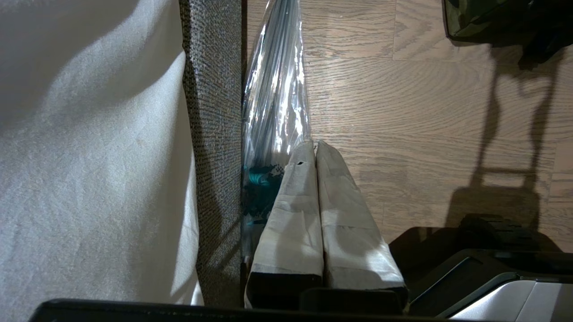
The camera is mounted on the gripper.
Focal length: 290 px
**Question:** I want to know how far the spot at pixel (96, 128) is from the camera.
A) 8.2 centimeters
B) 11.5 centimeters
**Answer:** B

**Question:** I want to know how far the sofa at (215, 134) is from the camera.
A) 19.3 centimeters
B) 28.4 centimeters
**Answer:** B

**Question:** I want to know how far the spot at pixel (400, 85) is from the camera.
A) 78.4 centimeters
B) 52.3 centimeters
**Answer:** B

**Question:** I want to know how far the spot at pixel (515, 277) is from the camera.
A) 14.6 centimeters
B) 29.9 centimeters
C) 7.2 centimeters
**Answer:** B

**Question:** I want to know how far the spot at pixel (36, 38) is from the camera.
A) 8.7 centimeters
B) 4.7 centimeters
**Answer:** A

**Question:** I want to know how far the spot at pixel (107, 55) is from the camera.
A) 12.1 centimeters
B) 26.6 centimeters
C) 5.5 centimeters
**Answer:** A

